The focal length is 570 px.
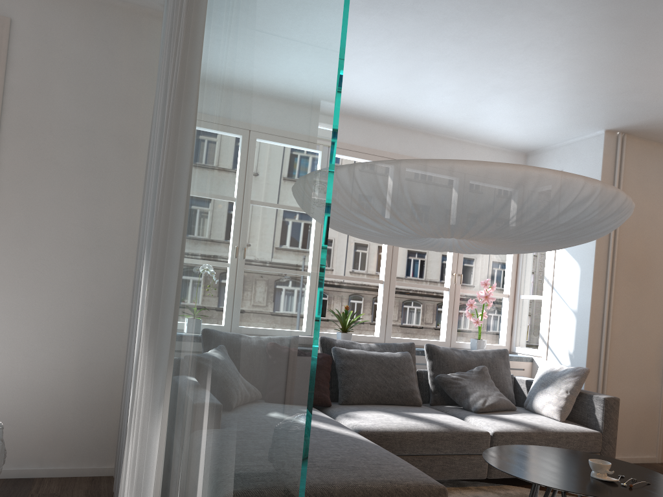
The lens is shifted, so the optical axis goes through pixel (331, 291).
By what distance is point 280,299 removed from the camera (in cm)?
97

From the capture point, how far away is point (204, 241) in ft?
5.91

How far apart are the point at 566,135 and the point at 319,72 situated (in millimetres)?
4729

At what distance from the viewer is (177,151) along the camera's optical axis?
181 cm

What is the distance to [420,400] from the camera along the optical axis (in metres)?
4.22

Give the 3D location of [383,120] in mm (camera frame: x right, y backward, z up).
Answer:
(459, -5040, 1510)

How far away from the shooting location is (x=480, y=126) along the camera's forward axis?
498 centimetres

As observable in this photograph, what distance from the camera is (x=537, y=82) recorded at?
3.96m

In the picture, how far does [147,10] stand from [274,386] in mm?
3244

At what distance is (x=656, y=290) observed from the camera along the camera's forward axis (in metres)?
5.02

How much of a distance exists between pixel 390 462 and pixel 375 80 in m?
2.81

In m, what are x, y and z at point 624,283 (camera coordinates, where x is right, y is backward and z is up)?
(2.50, -4.88, 0.07)

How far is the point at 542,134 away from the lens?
503cm

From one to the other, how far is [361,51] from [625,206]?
2204mm

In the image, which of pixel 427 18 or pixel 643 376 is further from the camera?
pixel 643 376

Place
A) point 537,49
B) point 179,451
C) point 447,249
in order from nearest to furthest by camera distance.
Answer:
point 179,451, point 447,249, point 537,49

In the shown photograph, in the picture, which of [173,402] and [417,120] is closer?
[173,402]

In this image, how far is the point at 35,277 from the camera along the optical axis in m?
3.23

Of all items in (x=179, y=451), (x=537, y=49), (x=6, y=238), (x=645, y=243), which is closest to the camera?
(x=179, y=451)

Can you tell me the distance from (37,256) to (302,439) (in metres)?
2.94

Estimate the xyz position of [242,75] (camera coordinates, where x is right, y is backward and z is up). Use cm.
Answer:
(-23, -147, 55)

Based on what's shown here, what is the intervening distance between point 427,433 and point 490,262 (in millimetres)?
51503

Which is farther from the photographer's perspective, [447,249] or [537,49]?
[537,49]
